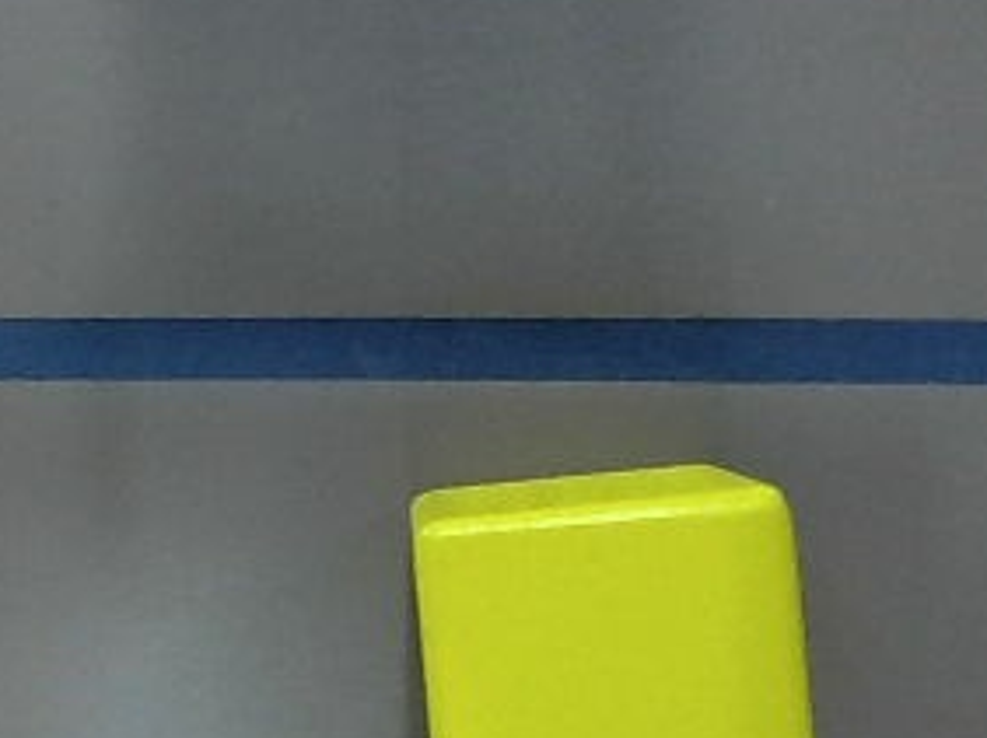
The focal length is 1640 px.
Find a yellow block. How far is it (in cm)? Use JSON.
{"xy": [610, 617], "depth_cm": 21.4}
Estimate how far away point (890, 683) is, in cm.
26.3
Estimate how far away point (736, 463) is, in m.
0.262
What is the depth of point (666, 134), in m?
0.259
